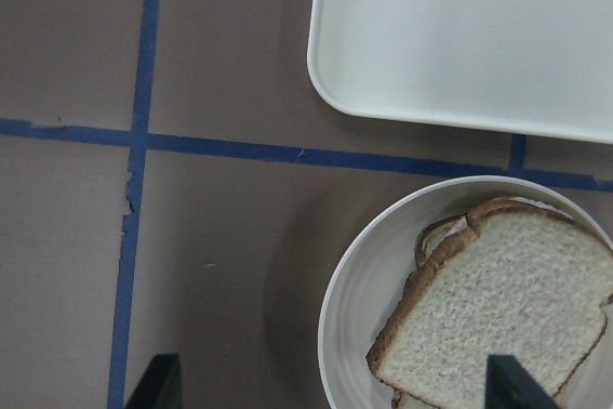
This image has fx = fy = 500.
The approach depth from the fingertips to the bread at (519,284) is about 9.7 centimetres.
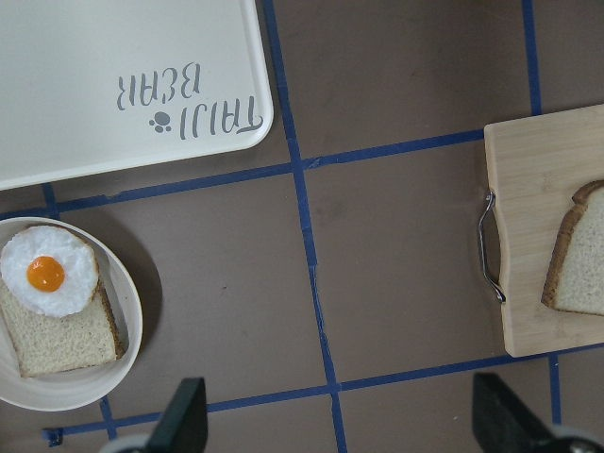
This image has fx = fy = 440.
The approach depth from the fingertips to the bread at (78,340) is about 26.6 centimetres.
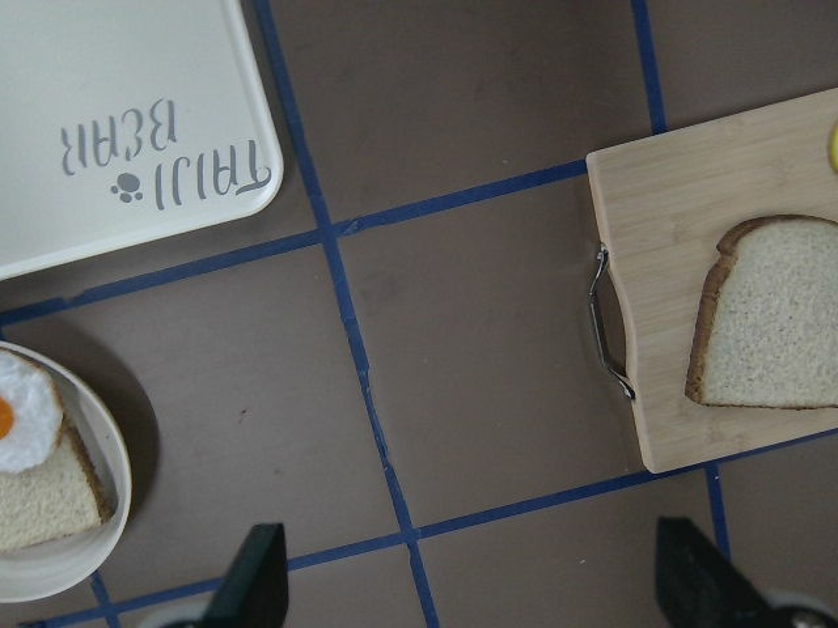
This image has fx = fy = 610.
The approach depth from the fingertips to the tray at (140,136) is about 25.2 centimetres.
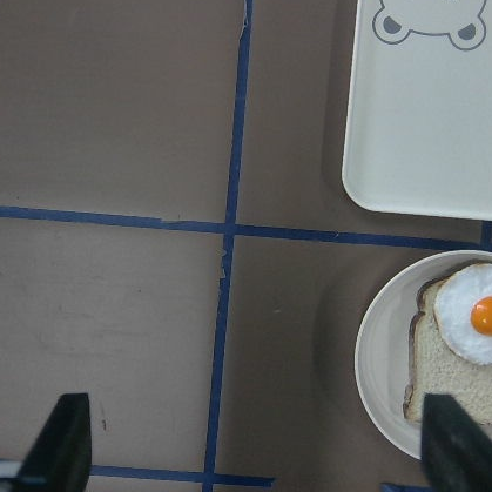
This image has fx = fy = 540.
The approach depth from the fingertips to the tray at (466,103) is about 35.4 centimetres.
